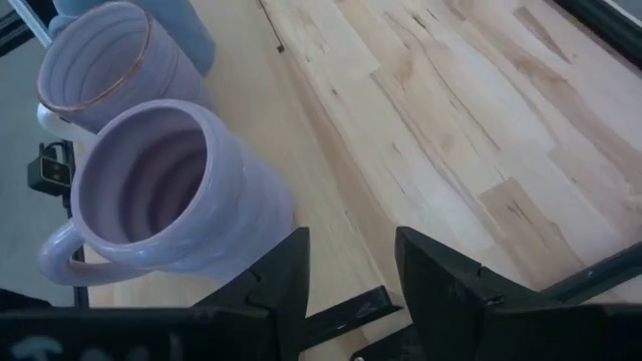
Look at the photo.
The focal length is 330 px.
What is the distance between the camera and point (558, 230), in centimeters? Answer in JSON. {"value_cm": 32.2}
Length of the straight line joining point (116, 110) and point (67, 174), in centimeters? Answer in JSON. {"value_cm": 41.5}
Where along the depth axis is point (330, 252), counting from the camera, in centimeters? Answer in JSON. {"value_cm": 21.9}
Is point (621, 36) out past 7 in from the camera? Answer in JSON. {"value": true}
